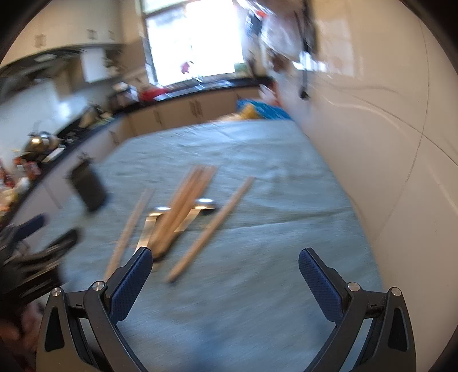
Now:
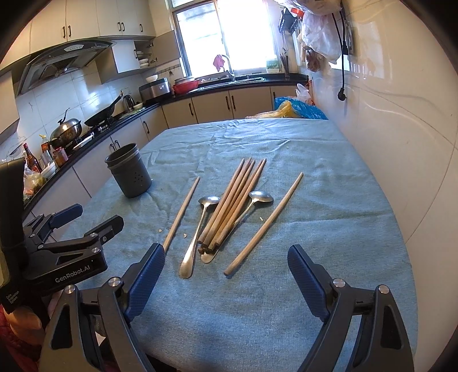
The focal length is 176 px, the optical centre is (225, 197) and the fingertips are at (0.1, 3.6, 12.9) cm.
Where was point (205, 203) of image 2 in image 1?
[156, 213]
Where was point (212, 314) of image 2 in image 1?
[156, 321]
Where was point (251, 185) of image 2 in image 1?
[198, 192]
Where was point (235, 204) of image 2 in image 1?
[181, 212]
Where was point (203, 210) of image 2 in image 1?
[154, 220]
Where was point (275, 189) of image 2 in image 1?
[222, 195]
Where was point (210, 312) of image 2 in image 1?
[155, 320]
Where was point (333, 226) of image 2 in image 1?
[281, 230]
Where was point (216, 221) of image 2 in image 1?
[161, 230]
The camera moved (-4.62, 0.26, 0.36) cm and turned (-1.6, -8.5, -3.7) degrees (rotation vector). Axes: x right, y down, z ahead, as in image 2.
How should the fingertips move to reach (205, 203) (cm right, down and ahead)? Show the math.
In image 1: (156, 213)
Lens distortion: too large to triangulate
Estimated depth ≈ 28.5 cm
Right of the camera = (x - centre x) · depth / focal length = (205 - 225) · 28.5 / 176 = -3.2 cm
Down from the camera = (y - centre y) · depth / focal length = (203 - 197) · 28.5 / 176 = 1.0 cm
Offset = (right, down, depth) - fingertips = (-3.2, 1.0, 28.5) - (0.1, 3.6, 12.9) = (-3.3, -2.6, 15.6) cm
Between the fingers? no
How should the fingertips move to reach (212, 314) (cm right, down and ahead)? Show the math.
In image 1: (156, 321)
Lens distortion: too large to triangulate
Estimated depth ≈ 15.9 cm
Right of the camera ≈ -1.5 cm
Down from the camera ≈ 12.6 cm
Offset = (right, down, depth) - fingertips = (-1.5, 12.6, 15.9) - (0.1, 3.6, 12.9) = (-1.6, 9.0, 3.0) cm
Between the fingers? no
